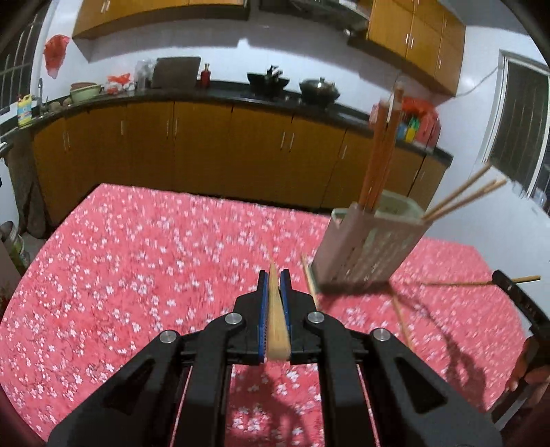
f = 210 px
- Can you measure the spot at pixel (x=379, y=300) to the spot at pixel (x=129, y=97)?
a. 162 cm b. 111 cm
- a.
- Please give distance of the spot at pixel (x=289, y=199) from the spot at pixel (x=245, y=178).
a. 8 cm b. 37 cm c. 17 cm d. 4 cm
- b.
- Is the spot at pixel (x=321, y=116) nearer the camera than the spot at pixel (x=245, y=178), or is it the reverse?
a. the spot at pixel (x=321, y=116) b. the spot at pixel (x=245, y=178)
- a.
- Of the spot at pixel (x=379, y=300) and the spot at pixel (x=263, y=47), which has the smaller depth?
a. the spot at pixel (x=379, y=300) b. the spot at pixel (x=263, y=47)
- a.
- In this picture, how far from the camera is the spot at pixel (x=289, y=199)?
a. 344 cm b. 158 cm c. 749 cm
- b.
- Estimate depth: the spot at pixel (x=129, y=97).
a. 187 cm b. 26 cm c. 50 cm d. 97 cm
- d.
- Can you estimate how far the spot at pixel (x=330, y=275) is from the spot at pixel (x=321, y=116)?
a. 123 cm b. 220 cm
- a.
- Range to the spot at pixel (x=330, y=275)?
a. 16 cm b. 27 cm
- b.
